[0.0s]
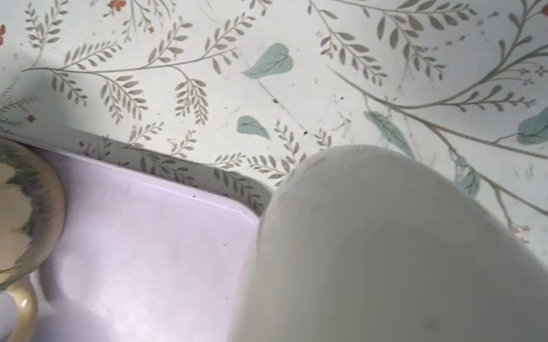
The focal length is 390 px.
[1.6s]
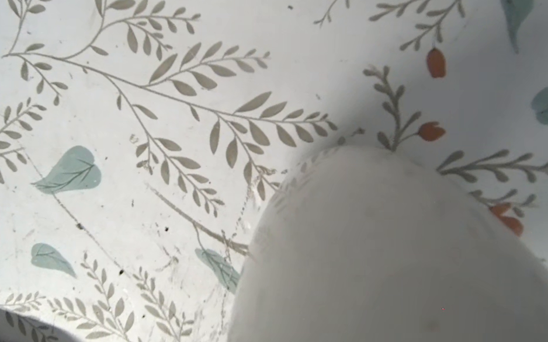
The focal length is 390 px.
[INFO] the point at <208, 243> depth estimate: 16.5 cm.
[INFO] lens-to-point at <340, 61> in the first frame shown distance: 23.5 cm.
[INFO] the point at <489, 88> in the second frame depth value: 15.0 cm.
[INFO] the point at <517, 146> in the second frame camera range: 15.3 cm.
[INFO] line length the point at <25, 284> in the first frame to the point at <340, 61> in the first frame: 25.4 cm.
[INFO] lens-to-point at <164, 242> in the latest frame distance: 16.6 cm.
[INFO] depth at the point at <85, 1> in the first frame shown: 26.3 cm.
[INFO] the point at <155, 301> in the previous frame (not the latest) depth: 26.4 cm.
